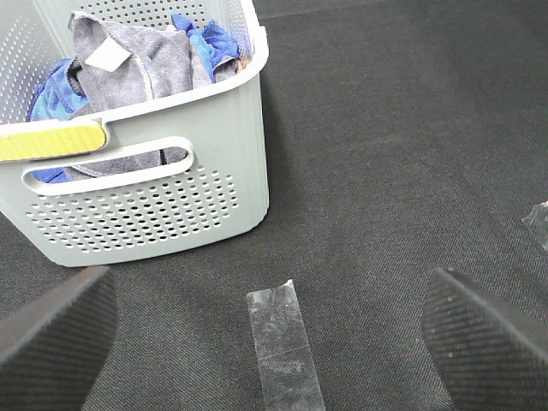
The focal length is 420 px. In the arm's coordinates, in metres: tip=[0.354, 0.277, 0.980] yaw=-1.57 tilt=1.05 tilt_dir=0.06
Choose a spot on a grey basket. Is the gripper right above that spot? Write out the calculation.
Grey basket: pixel (171, 214)
Going straight down, the gripper lands: below the picture
Gap right in the picture ≈ -0.102 m
Gap up in the picture ≈ 0.161 m
Picture right, in the arm's axes = (cos(yaw), sin(yaw)) = (cos(-1.57), sin(-1.57)) = (0.001, -1.000)
Picture up, in the arm's axes = (-sin(yaw), cos(yaw)) = (1.000, 0.001)
Move = gap right * picture right + gap up * picture up = -0.102 * (0.001, -1.000) + 0.161 * (1.000, 0.001) = (0.161, 0.102) m
Goal = tip + move = (0.354, 0.277) + (0.161, 0.102) = (0.515, 0.379) m
Distance to move = sqrt(0.161^2 + 0.102^2) = 0.191 m
Lined up (within 0.02 m)? 0.191 >= 0.02, so no
